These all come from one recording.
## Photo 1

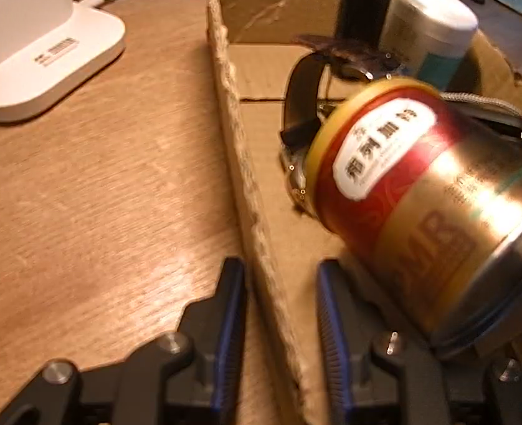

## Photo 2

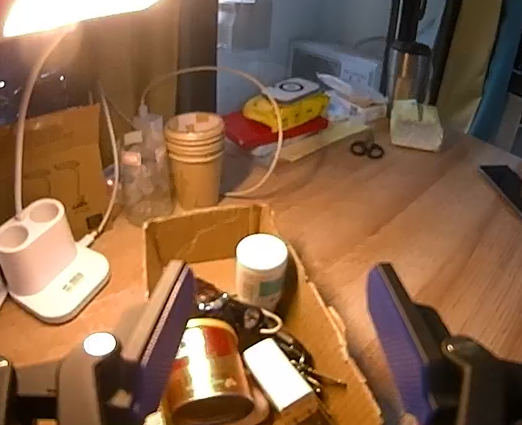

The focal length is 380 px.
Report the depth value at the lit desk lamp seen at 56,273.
35.9 cm.

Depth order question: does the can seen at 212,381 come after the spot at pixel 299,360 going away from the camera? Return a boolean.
False

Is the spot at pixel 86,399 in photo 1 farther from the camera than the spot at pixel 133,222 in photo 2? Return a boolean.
False

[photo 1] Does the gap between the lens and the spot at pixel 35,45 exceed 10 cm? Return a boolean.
True

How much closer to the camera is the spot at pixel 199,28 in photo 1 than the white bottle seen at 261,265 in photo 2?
7.6 cm.

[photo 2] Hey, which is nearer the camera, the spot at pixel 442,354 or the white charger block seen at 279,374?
The spot at pixel 442,354.

